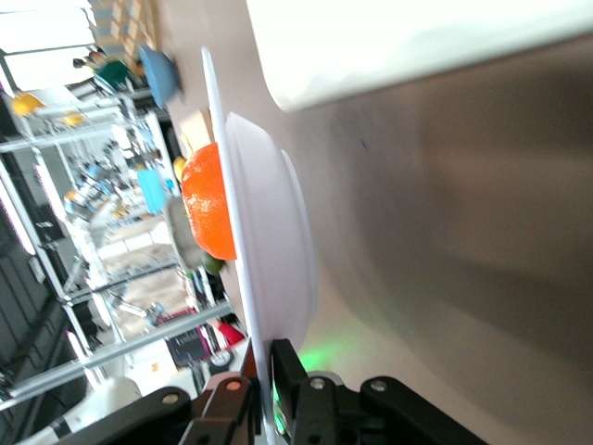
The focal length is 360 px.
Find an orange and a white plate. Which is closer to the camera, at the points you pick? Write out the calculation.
Orange: at (202, 185), depth ~ 18.8 cm
White plate: at (276, 271), depth ~ 15.0 cm
Comparison: 15.0 < 18.8
Closer: white plate
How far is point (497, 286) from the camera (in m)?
0.188
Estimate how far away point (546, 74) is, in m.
0.136
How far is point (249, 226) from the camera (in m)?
0.139
